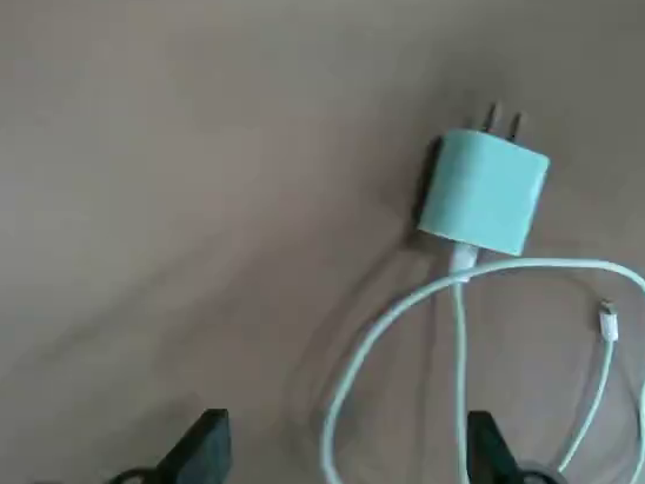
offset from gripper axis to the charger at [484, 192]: 5 cm right / 8 cm up
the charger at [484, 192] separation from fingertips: 10 cm
